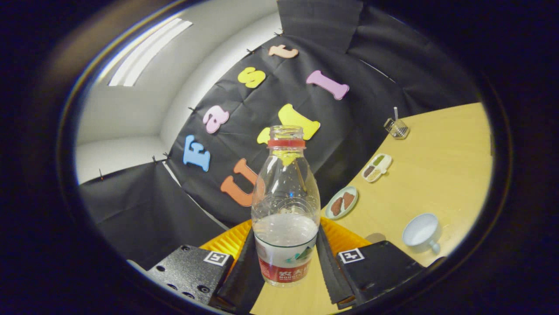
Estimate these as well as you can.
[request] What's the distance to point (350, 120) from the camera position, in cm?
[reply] 76.2
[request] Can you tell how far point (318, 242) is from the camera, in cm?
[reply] 9.7
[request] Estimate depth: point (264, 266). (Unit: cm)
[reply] 10.4
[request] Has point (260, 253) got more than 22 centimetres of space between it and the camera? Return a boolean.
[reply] false
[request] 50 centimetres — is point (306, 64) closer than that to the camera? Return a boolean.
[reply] false
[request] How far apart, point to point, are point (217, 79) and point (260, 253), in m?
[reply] 1.458
